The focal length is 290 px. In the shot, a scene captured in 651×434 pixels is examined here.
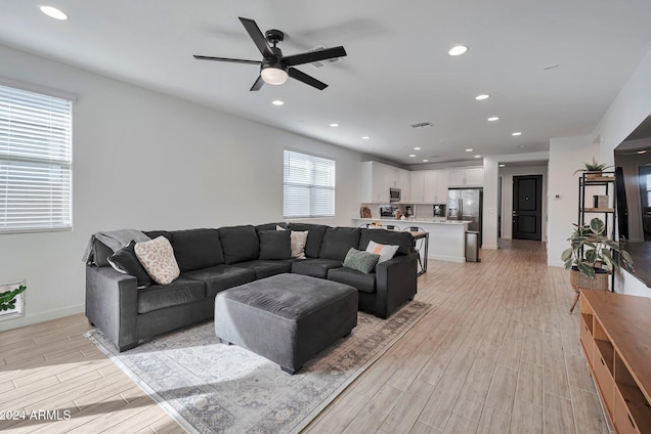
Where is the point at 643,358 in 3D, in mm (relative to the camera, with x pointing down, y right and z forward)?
(637, 1429, 1315)

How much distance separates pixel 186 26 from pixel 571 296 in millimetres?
5507

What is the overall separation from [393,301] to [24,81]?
4.36m

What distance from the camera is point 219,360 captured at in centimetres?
230

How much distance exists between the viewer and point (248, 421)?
1667 millimetres

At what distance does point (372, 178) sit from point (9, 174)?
6595 millimetres

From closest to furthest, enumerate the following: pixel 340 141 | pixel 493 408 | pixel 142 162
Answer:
pixel 493 408
pixel 142 162
pixel 340 141

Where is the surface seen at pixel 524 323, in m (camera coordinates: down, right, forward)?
(1.13, 2.10, 3.08)

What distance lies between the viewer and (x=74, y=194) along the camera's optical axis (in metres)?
3.14

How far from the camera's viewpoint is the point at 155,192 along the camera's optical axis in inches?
149

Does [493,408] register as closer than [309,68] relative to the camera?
Yes

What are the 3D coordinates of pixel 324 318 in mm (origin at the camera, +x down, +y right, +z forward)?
(810, -4, 2320)

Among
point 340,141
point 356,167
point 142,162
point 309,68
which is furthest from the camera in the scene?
point 356,167

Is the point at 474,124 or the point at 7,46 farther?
the point at 474,124

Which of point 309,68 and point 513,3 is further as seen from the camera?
point 309,68

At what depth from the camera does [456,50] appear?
2.65 m

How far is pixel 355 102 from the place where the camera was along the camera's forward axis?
4056 millimetres

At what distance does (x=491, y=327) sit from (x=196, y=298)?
300 centimetres

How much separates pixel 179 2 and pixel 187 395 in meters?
2.70

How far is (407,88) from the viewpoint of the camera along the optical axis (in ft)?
11.6

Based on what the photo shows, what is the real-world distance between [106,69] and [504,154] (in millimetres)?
8558

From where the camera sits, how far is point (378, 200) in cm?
803

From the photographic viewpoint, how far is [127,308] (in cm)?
242
